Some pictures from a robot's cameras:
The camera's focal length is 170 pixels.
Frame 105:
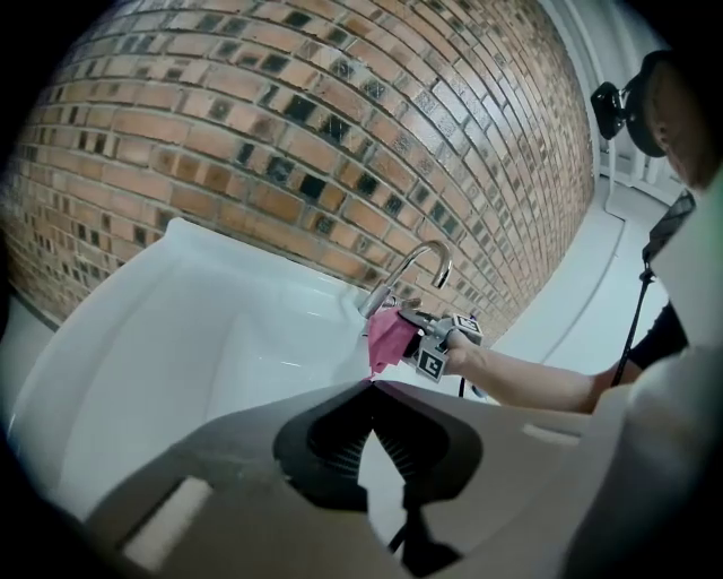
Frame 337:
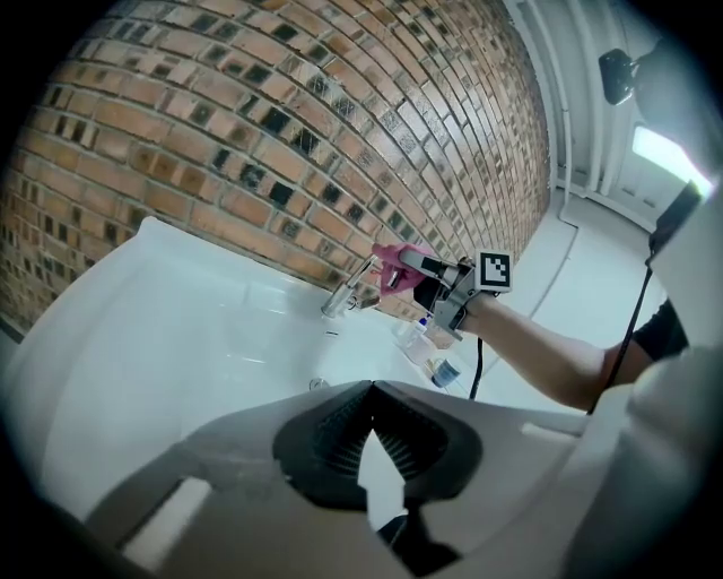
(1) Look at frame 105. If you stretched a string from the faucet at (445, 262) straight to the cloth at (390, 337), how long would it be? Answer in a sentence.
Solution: My estimate is 19.8cm.
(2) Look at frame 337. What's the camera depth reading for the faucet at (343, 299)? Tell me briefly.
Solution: Estimated at 47.1cm.
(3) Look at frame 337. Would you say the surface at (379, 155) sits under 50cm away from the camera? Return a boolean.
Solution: True
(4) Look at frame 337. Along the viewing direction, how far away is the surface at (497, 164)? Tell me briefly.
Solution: Looks like 52.5cm.
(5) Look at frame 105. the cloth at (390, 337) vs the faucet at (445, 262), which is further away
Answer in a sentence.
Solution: The cloth is the farther one.
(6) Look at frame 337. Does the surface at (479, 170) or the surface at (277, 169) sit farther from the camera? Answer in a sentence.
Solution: The more distant is the surface at (479, 170).
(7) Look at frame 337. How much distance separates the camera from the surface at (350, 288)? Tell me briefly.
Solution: Close to 46.4cm.
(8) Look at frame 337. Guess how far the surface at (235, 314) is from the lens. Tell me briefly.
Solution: About 29.9cm.
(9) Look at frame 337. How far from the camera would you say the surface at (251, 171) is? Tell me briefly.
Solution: Roughly 26.9cm from the viewpoint.
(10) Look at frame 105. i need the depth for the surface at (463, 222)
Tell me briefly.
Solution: Estimated at 45.7cm.
